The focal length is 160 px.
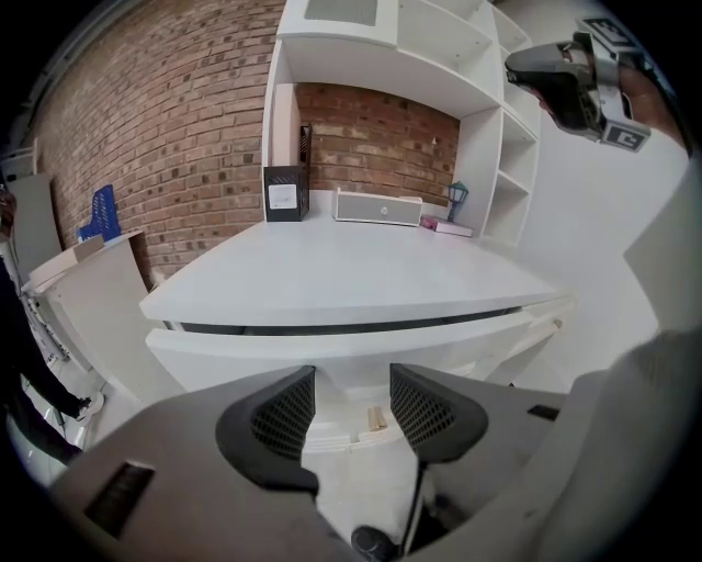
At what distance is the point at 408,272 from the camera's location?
0.16m

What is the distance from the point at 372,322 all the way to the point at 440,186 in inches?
34.75

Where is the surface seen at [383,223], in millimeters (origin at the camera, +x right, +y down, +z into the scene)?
(86, -158, 435)

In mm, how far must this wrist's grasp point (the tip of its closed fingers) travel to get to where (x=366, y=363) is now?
9

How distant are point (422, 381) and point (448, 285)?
0.10m

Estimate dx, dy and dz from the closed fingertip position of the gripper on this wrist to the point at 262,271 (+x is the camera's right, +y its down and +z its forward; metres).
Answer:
(-0.089, -0.062, 0.030)

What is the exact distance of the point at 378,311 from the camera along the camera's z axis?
110 millimetres

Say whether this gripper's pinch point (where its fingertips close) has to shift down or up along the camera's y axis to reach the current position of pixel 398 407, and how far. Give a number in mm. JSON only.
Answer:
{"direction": "down", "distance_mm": 37}

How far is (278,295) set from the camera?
111 millimetres

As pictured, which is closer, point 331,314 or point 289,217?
point 331,314

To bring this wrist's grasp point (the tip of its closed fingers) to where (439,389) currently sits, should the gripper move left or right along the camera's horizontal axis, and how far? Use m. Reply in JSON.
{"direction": "right", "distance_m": 0.037}

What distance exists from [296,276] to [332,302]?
4.8 cm

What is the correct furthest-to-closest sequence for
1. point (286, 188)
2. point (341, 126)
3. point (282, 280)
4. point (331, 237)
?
point (341, 126)
point (286, 188)
point (331, 237)
point (282, 280)

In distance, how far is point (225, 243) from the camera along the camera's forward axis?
8.14 inches

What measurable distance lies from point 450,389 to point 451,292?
89mm

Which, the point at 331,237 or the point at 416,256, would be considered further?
the point at 331,237

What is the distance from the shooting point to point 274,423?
64mm

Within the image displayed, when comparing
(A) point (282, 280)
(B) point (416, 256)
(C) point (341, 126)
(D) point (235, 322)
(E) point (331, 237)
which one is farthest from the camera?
(C) point (341, 126)

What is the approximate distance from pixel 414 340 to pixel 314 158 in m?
0.72

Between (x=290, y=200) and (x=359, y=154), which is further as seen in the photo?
(x=359, y=154)

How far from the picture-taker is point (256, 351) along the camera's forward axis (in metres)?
0.10

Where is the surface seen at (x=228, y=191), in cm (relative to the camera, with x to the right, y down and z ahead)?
(-52.2, -37.9, 55.5)

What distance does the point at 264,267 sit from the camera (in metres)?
0.15

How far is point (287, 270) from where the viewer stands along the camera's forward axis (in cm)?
14.6

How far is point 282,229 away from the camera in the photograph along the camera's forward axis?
29.1cm

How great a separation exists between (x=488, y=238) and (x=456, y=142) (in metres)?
0.52

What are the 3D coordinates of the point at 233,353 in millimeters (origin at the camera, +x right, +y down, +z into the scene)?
(-89, 55, 102)
